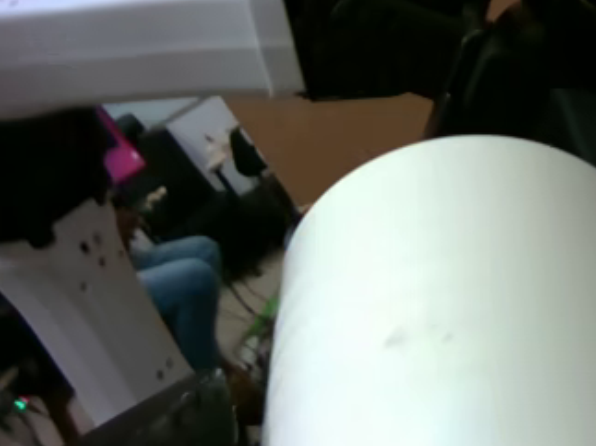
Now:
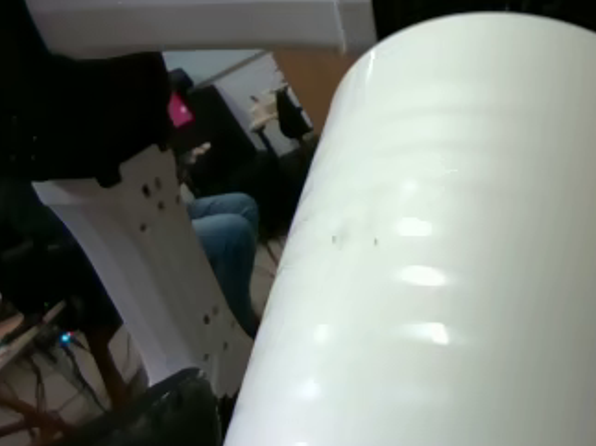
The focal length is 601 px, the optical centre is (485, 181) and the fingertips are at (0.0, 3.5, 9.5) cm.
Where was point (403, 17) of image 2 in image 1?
[328, 60]
